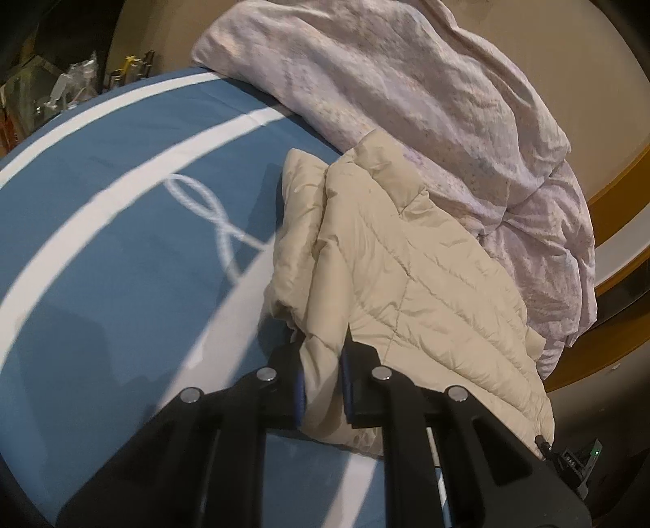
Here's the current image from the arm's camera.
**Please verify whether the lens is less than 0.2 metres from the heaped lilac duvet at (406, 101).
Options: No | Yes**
No

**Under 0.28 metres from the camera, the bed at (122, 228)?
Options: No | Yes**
Yes

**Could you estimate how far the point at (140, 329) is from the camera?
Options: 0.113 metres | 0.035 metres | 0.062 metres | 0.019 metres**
0.113 metres

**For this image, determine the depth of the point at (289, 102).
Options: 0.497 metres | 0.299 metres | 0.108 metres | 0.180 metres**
0.299 metres

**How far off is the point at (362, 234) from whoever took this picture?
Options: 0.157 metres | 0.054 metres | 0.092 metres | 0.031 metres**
0.157 metres

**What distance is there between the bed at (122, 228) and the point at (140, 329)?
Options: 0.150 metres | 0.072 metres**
0.072 metres

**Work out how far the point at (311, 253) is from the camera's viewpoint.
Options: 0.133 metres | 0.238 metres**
0.133 metres

